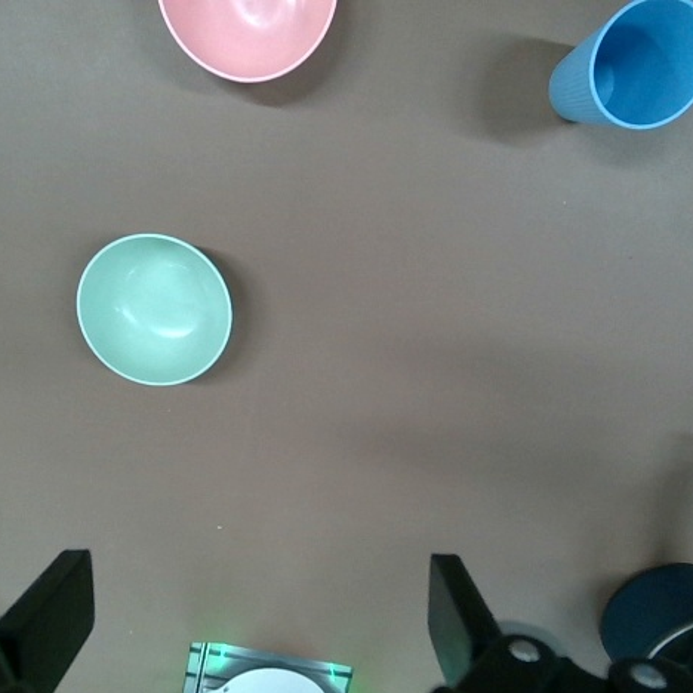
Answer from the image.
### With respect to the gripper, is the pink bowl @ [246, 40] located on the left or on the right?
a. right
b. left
b

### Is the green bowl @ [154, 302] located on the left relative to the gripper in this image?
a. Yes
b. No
a

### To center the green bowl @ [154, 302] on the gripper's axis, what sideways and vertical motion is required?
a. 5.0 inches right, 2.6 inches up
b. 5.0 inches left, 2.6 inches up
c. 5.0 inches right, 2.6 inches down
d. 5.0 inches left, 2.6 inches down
b

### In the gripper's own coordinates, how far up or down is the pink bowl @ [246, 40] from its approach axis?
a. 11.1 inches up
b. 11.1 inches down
a

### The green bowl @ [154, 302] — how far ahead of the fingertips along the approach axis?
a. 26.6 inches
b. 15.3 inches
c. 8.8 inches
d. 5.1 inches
b

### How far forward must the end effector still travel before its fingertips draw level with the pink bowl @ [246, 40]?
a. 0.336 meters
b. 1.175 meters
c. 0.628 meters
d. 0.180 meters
a

